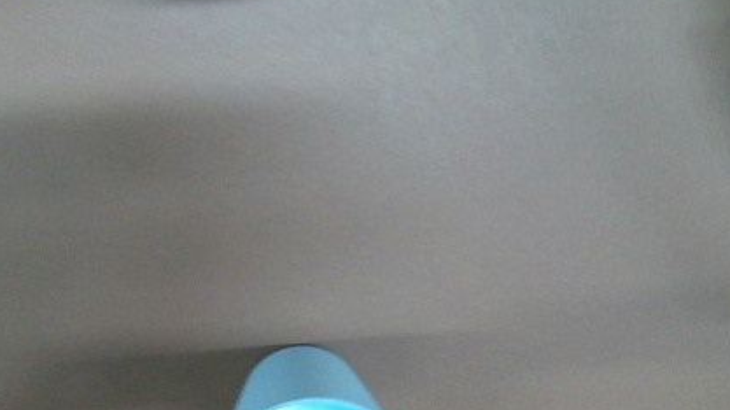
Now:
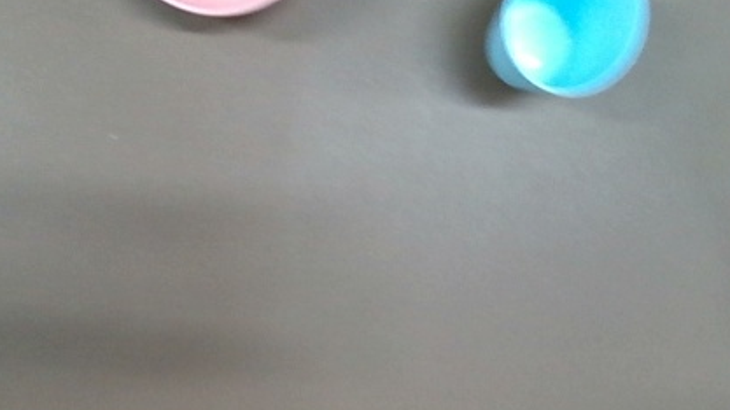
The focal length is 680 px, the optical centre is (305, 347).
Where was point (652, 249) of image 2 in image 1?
[506, 189]
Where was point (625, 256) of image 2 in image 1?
[466, 207]
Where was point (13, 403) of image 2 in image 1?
out of view
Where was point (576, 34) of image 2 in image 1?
out of view
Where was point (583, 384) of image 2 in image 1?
[440, 405]
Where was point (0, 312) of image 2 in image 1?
out of view
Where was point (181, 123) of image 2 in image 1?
out of view
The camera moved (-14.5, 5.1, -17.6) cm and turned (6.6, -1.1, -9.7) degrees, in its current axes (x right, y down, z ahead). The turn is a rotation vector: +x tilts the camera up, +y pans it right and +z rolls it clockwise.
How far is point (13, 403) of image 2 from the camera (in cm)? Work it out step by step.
In image 1: out of view, so can't triangulate
Depth ≈ 51.9 cm
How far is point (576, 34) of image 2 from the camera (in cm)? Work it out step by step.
In image 1: out of view, so can't triangulate
Depth ≈ 41.9 cm
